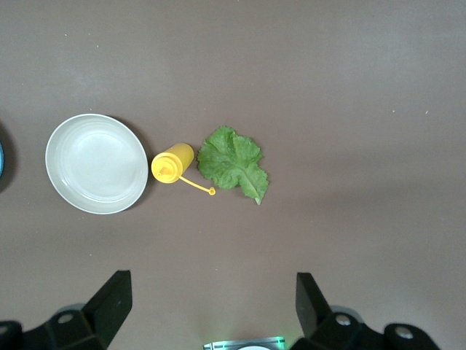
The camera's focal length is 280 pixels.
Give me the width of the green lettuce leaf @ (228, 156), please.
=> 14.4 cm
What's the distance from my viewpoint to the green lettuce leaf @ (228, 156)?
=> 54.6 cm
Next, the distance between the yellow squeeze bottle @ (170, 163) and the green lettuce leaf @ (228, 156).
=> 16.0 cm
